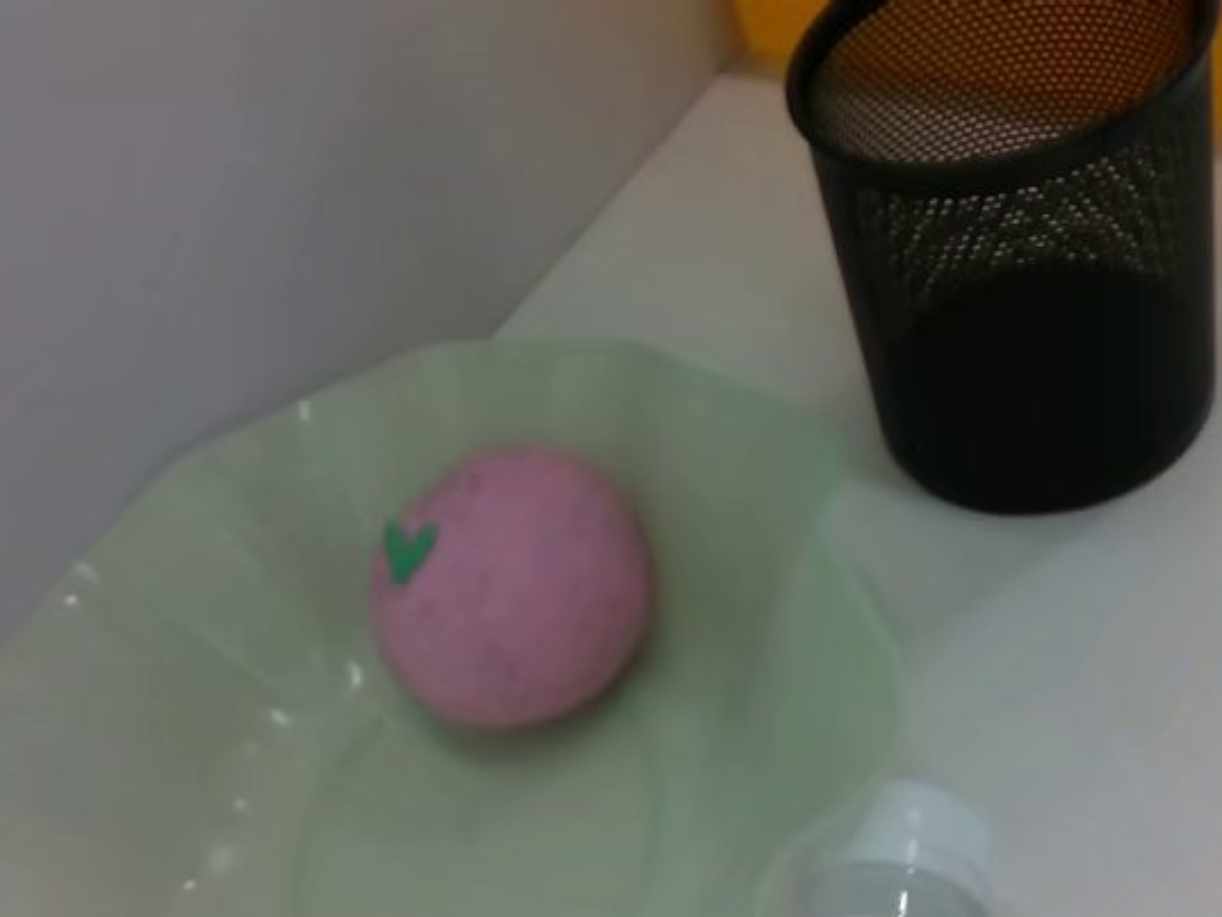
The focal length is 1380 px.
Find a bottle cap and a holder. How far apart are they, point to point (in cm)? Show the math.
Bottle cap: at (901, 847), depth ≈ 28.3 cm
Holder: at (1013, 252), depth ≈ 26.4 cm
Difference in the image plane ≈ 11.8 cm
Depth difference = 28.3 − 26.4 = 1.9 cm
Straight-line distance = √(difference in the image plane² + depth difference²) = √(11.8² + 1.9²) = 12.0 cm
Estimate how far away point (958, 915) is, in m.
0.271
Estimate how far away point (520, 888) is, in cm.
30.5
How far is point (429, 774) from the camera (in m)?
0.332
